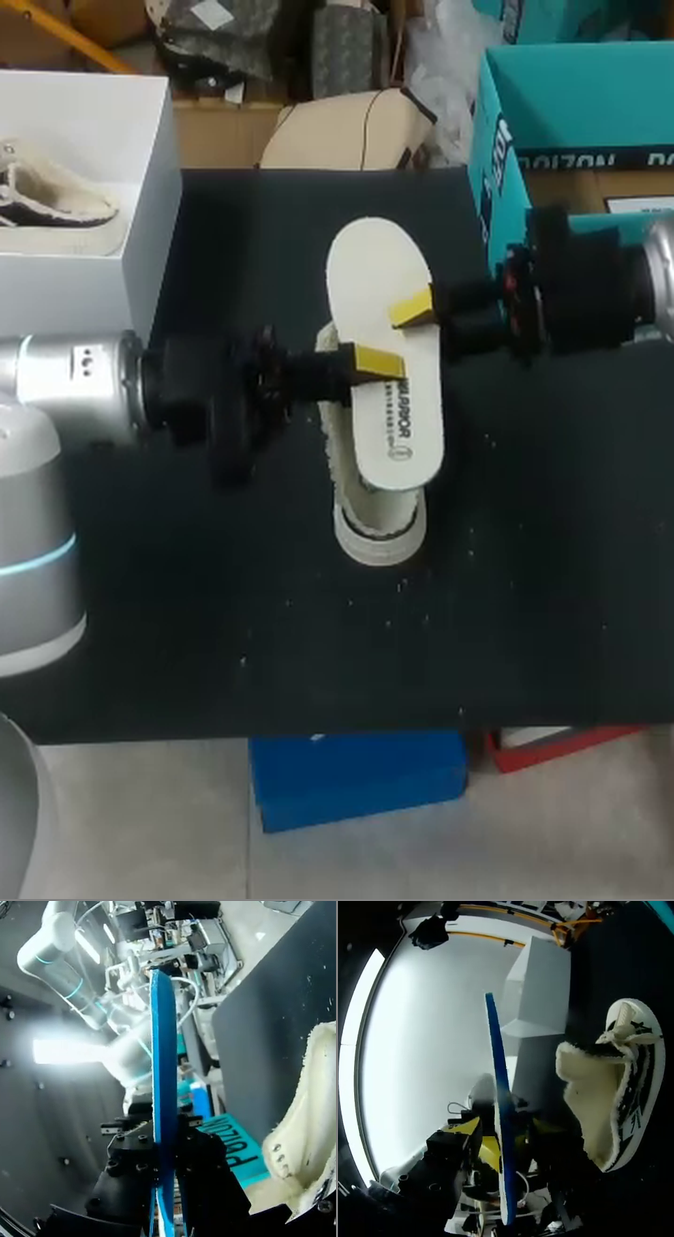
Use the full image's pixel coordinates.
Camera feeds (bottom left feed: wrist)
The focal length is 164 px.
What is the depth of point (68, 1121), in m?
2.674
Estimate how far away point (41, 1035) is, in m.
2.202
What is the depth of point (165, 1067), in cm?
7.7
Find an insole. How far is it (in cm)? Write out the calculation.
Location: (163, 1067)
Opposite edges: (153, 1107), (177, 1106)
Size in the image = √((177 - 153)² + (1107 - 1106)²) = 24 px
Actual size ≈ 1.2 cm
Depth = focal length × actual size / size in the image = 164 × 1.2 / 24 = 8.2 cm
